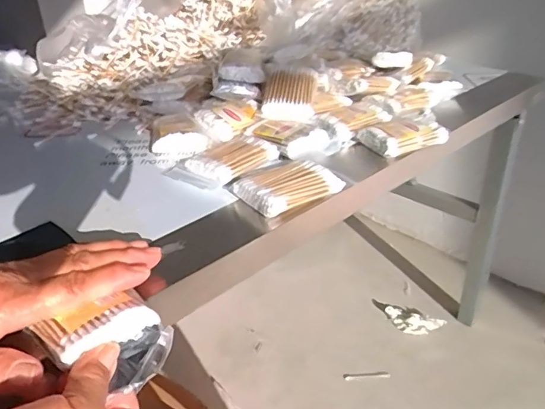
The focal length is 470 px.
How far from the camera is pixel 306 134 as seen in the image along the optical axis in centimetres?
47.4

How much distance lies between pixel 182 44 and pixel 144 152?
278mm

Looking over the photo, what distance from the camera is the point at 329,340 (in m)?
0.88

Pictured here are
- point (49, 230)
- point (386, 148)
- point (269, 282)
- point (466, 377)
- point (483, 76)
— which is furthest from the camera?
point (269, 282)

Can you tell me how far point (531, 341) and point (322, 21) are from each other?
2.168 feet

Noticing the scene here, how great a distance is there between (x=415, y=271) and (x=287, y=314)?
0.30m

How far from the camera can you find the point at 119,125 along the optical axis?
580 mm

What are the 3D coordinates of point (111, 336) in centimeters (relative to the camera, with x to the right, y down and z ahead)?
(-9.0, 7.4, 26.4)

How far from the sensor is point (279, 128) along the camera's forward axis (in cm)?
48.8

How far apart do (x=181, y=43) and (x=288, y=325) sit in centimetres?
54.7

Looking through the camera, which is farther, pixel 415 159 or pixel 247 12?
pixel 247 12

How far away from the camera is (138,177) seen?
1.502 feet

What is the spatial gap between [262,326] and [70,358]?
691 millimetres

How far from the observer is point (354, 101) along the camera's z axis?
0.57m

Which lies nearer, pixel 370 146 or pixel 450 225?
pixel 370 146

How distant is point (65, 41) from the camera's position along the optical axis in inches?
31.89

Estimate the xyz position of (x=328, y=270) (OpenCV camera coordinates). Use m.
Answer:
(0.125, 0.147, 1.056)

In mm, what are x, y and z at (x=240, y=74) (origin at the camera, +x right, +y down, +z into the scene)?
(-39, -157, 569)

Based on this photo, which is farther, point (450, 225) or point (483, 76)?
point (450, 225)

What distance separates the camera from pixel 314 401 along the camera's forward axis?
2.510 ft

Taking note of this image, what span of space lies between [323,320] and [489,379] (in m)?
0.30

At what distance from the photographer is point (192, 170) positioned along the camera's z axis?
444 millimetres

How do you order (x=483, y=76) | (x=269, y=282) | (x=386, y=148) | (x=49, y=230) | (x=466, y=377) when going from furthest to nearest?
(x=269, y=282)
(x=466, y=377)
(x=483, y=76)
(x=386, y=148)
(x=49, y=230)
